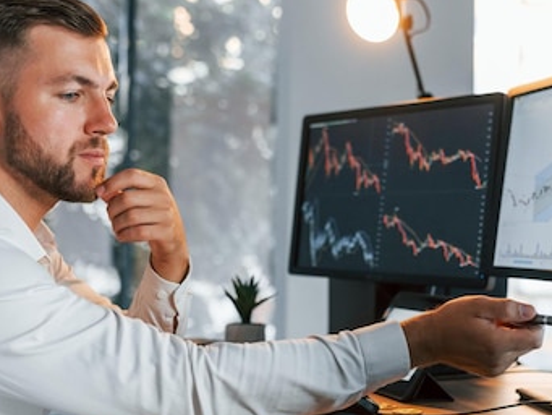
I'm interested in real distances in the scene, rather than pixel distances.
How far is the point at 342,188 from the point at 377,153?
0.13 m

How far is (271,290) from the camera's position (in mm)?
4872

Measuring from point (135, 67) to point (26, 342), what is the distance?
4043 mm

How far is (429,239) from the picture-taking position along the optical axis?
69.5 inches

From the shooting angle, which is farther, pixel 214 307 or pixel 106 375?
pixel 214 307

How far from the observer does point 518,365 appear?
2.02 metres

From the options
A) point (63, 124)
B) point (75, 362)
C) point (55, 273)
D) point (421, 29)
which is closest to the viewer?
point (75, 362)

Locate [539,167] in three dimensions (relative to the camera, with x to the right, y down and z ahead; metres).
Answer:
(0.42, -0.06, 1.59)

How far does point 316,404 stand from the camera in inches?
45.7

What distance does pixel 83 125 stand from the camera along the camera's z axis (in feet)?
4.83

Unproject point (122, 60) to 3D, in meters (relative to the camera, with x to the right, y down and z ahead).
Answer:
(-0.76, -0.72, 5.00)

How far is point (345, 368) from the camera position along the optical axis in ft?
3.85

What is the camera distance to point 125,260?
497 cm

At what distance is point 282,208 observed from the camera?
371 cm

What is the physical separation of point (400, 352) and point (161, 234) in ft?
2.11

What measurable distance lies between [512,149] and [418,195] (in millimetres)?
206

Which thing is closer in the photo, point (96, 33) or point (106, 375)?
point (106, 375)

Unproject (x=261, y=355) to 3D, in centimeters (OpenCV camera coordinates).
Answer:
(-2, 17, 114)

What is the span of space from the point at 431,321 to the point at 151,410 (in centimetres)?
37

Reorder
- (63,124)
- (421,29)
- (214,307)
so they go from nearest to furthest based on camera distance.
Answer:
(63,124) < (421,29) < (214,307)

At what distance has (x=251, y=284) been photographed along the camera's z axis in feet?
6.74

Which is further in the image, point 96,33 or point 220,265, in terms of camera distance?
point 220,265

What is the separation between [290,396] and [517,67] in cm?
383
